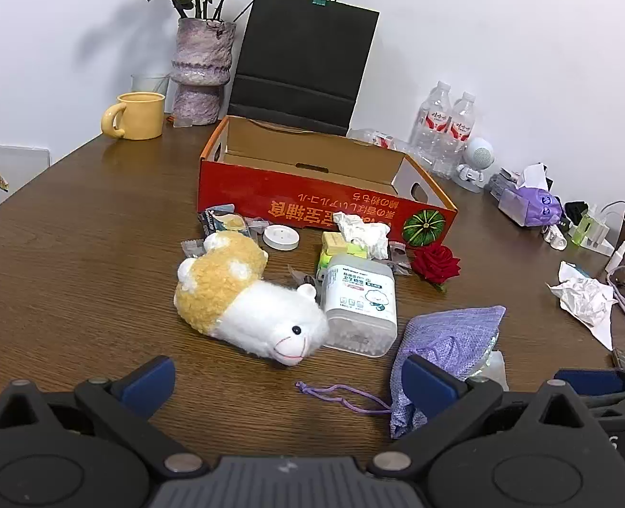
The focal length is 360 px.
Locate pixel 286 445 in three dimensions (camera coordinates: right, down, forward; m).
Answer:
(-0.016, 0.128, 0.215)

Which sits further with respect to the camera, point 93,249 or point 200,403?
point 93,249

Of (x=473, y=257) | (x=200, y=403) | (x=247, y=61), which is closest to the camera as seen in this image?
(x=200, y=403)

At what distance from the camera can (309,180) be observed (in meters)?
0.407

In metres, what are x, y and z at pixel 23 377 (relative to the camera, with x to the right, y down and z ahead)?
(-0.212, 0.089, 0.187)

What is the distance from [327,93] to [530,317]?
562 mm

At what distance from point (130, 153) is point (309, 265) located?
384mm

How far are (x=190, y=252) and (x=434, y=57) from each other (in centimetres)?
74.5

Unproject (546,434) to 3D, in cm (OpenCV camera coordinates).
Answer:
(5.3, 3.9, 5.9)

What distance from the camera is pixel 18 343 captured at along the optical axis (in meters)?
0.207

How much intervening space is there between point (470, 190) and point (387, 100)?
30.3 cm

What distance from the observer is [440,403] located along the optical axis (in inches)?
4.17

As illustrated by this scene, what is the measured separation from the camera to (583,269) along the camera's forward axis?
66.1cm

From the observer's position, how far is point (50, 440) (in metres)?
0.051

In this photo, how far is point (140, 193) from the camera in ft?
1.428

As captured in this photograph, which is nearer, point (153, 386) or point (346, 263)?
point (153, 386)

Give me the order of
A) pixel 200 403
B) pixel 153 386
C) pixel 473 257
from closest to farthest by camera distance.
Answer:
pixel 153 386, pixel 200 403, pixel 473 257

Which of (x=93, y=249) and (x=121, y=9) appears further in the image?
(x=121, y=9)

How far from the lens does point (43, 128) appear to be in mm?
797

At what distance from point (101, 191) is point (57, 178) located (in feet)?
0.317

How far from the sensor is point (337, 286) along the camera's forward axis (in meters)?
0.302

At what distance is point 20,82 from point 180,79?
0.613 meters

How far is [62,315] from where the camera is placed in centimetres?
24.5
